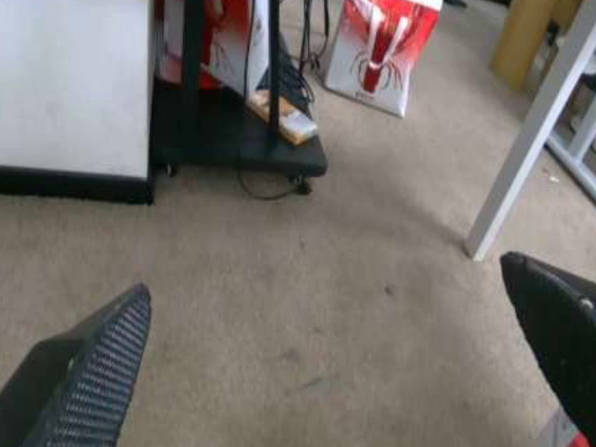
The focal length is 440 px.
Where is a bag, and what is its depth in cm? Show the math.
Location: (387, 21)
Edge pixels: (338, 24), (420, 53)
Size in the image = √((420 − 338)² + (53 − 24)²) = 87 px
Physical size ≈ 26.8 cm
Depth = focal length × physical size ÷ size in the image = 440 × 26.8 ÷ 87 = 135.5 cm
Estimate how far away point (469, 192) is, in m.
1.312
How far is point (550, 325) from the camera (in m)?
0.100
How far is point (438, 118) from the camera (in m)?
1.590
